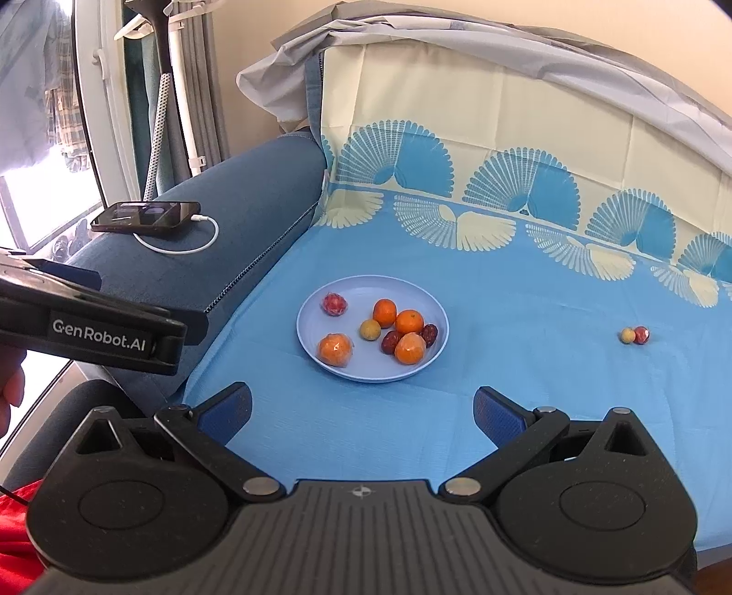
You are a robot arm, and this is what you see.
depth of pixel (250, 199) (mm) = 512
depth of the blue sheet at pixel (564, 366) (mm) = 402
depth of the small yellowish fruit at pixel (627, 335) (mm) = 418
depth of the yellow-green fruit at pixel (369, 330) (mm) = 436
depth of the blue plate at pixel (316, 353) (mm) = 417
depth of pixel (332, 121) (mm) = 699
